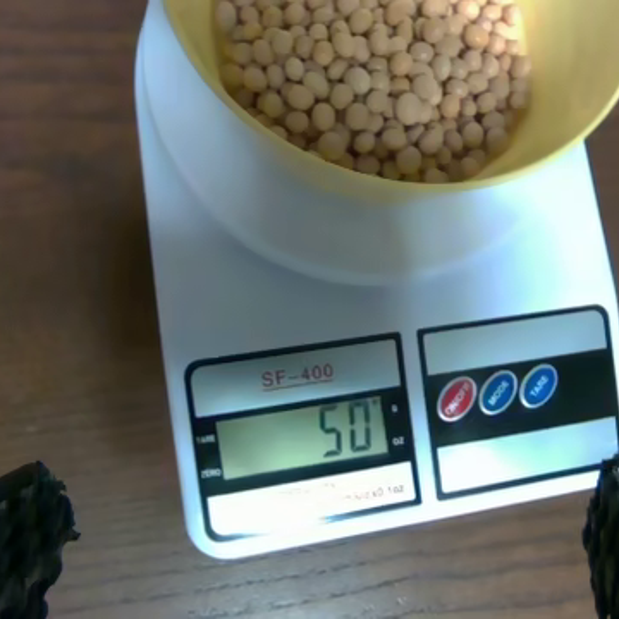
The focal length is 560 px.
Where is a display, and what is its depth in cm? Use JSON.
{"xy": [325, 432], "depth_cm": 17.4}
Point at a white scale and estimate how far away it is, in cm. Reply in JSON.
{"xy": [394, 368], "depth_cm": 17.8}
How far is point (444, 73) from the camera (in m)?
0.159
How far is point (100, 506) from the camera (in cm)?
17.9
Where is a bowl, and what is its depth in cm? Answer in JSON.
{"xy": [582, 33], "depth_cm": 14.8}
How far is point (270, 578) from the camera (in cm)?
18.3
